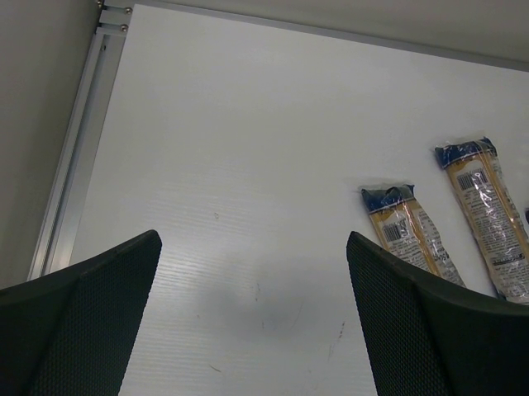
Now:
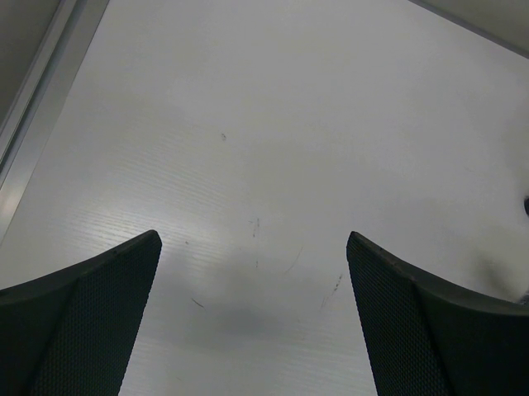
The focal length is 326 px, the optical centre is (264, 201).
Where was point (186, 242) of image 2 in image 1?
[197, 316]
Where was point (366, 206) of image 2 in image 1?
hidden
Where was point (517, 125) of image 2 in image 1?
[506, 139]
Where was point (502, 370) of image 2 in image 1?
on the gripper
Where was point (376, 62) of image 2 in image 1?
[349, 111]
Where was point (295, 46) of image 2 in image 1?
[269, 116]
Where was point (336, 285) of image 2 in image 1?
[340, 333]
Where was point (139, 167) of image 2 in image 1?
hidden
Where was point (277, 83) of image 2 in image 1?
[258, 155]
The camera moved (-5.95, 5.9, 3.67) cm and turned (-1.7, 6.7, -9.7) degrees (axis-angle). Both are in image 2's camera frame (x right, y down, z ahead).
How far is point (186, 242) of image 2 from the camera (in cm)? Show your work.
Same point in image 1: (197, 316)
Lens distortion: small
Corrected for the turn = (197, 316) rotated by (1.7, -6.7, 9.7) degrees = (139, 293)
Parallax in y = 293 - 242 = 51 px
Pixels from centre = 293 - 201 = 92 px
Depth = (focal length · move down - pixels from centre · move ahead) / parallax = (326 · 5.9 - 92 · 3.67) / 51 = (1923.4 - 337.64) / 51 = 1585.76 / 51 = 31.1 cm
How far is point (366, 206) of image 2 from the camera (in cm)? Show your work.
Same point in image 1: hidden, so can't triangulate
Estimated depth ≈ 37.1 cm
